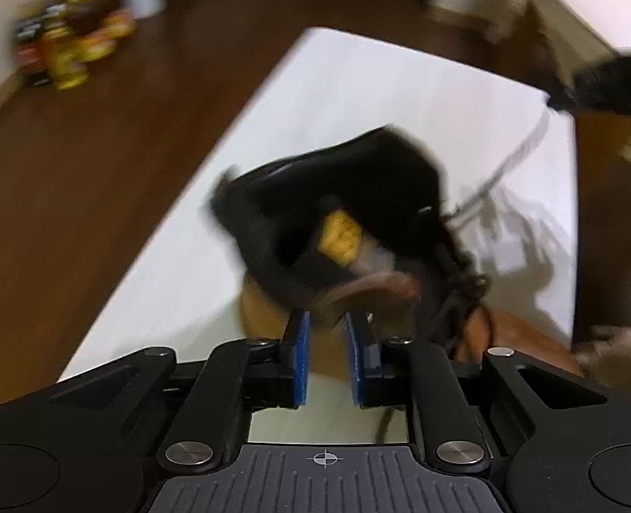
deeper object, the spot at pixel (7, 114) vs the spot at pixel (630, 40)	the spot at pixel (7, 114)
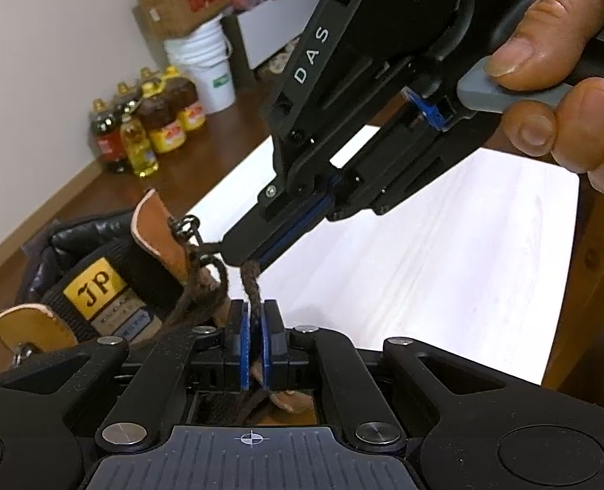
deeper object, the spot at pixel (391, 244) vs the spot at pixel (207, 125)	the spot at pixel (207, 125)
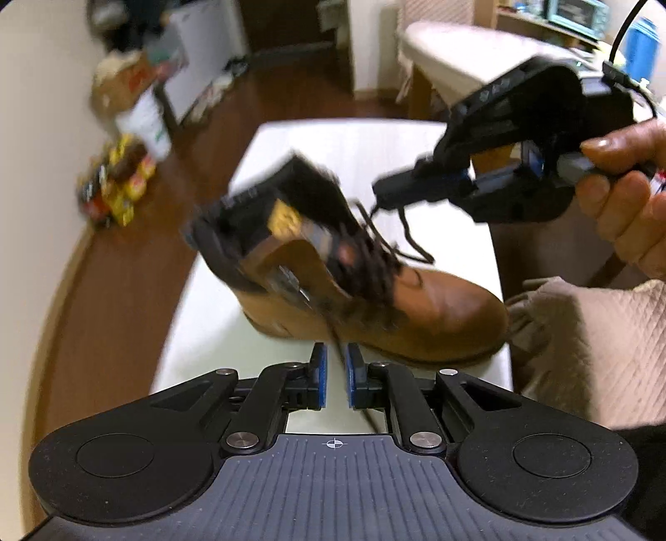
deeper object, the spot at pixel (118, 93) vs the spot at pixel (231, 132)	the spot at pixel (231, 132)
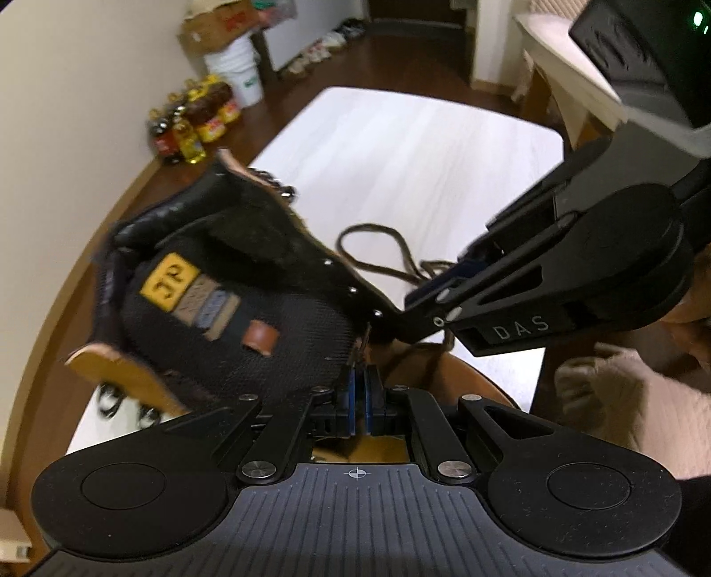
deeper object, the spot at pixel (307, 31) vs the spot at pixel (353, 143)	the spot at pixel (307, 31)
